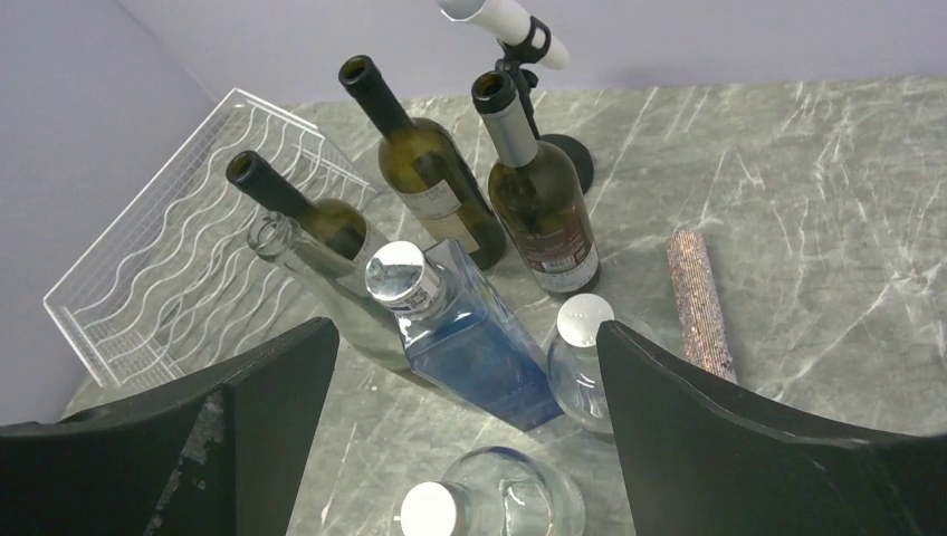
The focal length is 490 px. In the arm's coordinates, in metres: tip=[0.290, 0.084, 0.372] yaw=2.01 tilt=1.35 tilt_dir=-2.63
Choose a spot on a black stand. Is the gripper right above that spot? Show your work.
Black stand: pixel (520, 53)
Going straight down, the gripper lands at: (604, 451)
Error right in the picture: about -0.020 m
Error up in the picture: about 0.345 m
Picture right, in the arm's axes = (cos(yaw), sin(yaw)) = (cos(2.01), sin(2.01)) = (-0.425, 0.905)
Picture up, in the arm's axes = (-sin(yaw), cos(yaw)) = (-0.905, -0.425)
Move = error right * picture right + error up * picture up = -0.020 * (-0.425, 0.905) + 0.345 * (-0.905, -0.425) = (-0.304, -0.165) m
New position = tip + move = (0.290, 0.084) + (-0.304, -0.165) = (-0.014, -0.081) m
Length of the move = sqrt((-0.304)^2 + (-0.165)^2) = 0.346 m
Lined up (within 0.02 m)? 0.346 >= 0.02, so no
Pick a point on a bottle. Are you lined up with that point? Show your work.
Bottle: pixel (422, 164)
Going straight down, the gripper lands at: (604, 451)
Error right in the picture: about -0.111 m
Error up in the picture: about 0.224 m
Picture right, in the arm's axes = (cos(yaw), sin(yaw)) = (cos(2.01), sin(2.01)) = (-0.425, 0.905)
Picture up, in the arm's axes = (-sin(yaw), cos(yaw)) = (-0.905, -0.425)
Move = error right * picture right + error up * picture up = -0.111 * (-0.425, 0.905) + 0.224 * (-0.905, -0.425) = (-0.156, -0.196) m
New position = tip + move = (0.290, 0.084) + (-0.156, -0.196) = (0.134, -0.112) m
Length of the move = sqrt((-0.156)^2 + (-0.196)^2) = 0.251 m
Lined up (within 0.02 m)? 0.251 >= 0.02, so no
